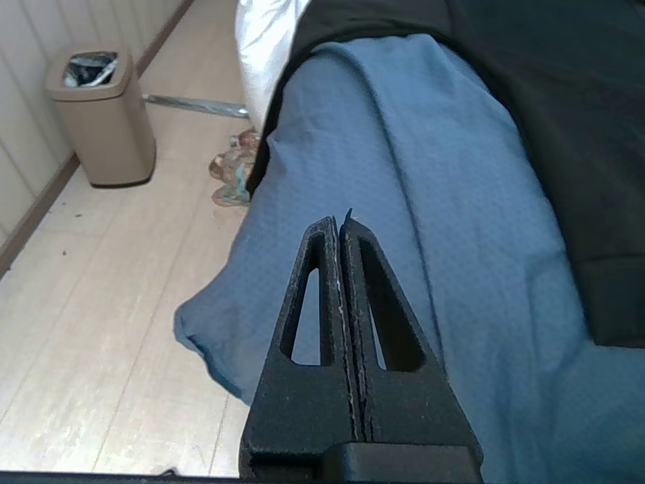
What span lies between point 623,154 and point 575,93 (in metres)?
0.09

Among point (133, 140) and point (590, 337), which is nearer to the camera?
point (590, 337)

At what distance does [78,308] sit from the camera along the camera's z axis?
954 mm

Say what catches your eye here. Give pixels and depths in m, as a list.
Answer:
- blue-grey sheet (447,222): 0.361 m

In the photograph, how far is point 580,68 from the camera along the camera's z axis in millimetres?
484

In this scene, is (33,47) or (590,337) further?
(33,47)

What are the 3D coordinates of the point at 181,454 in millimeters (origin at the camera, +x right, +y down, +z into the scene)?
(-262, 394, 784)

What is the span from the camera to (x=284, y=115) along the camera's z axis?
517 mm

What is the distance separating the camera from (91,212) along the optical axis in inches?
44.49

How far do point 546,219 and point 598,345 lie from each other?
10.4 centimetres

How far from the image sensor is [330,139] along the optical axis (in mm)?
417

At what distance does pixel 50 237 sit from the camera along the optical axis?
1069 mm

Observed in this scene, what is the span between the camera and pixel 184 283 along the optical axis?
1016 mm

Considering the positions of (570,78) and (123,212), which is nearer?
(570,78)

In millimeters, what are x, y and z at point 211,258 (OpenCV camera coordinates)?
(-277, 42, 1067)

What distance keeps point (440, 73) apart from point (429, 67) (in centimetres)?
1.6

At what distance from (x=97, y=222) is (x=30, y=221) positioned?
0.512 ft

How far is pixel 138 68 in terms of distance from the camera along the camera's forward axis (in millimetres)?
1514
